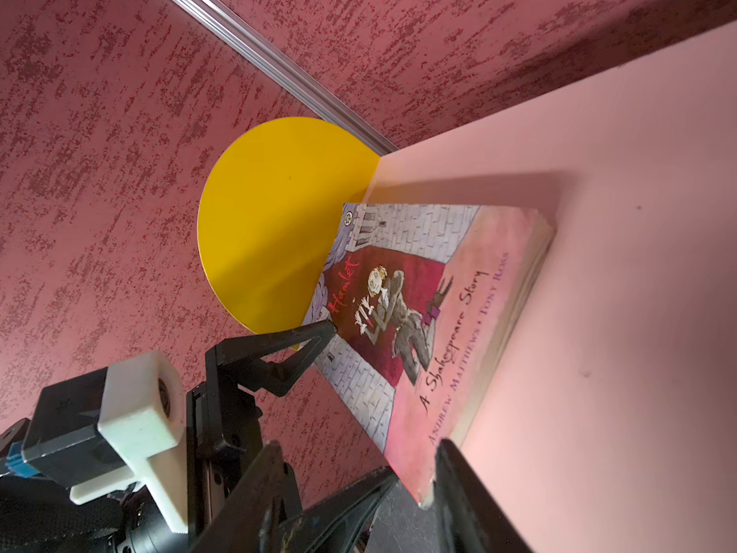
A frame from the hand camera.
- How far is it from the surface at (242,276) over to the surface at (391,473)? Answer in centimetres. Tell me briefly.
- Around 19.2 cm.
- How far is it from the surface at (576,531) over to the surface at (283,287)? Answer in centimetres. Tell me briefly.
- Around 25.1 cm.
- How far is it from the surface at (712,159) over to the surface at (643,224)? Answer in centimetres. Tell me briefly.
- Around 2.6 cm.
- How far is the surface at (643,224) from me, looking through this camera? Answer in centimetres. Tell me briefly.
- Around 12.5 cm.
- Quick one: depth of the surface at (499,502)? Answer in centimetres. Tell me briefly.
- 12.6 cm.
